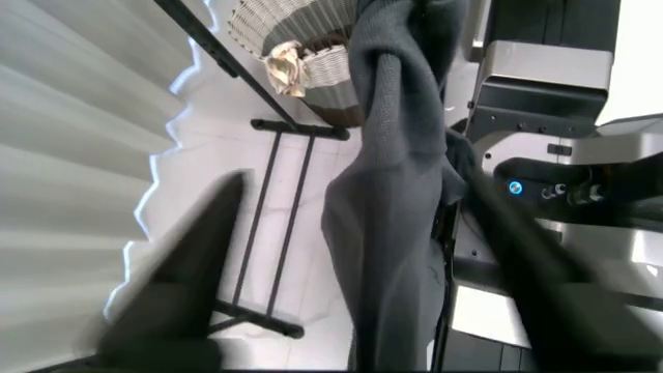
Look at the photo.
Where along the depth axis is the point at (115,37), counting from the camera (millimetres)? Leave out the unit.
1125
From the viewpoint of this shot, is the point at (105,199) under 700mm away? True or false?
false
How far is the point at (202,131) from me, looking through this camera (millimetres)? Leave out the unit.
1410
